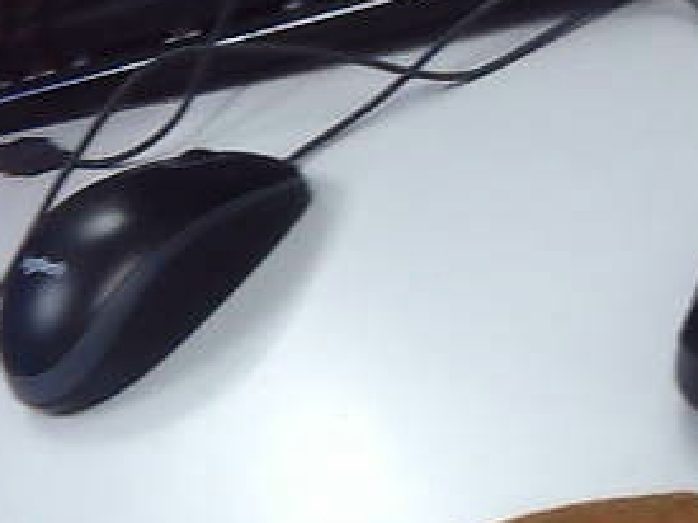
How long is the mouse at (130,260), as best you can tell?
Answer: 0.099 m
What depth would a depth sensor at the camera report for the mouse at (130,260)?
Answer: 0.328 m
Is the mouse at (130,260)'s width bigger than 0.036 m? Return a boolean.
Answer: True
